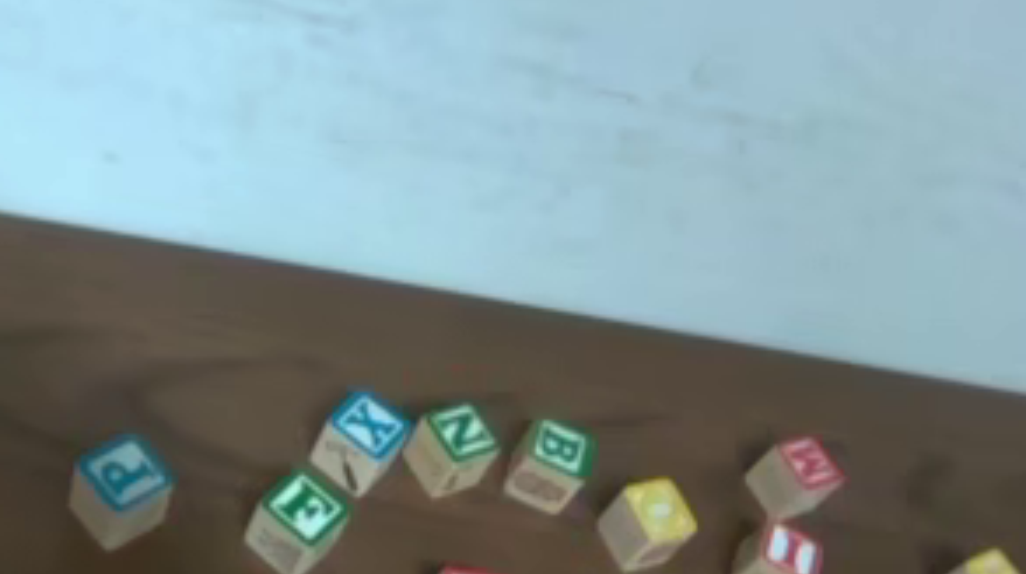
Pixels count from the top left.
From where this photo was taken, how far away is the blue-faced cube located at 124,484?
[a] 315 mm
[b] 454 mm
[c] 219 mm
b
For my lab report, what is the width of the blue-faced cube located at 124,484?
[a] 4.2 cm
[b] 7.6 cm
a
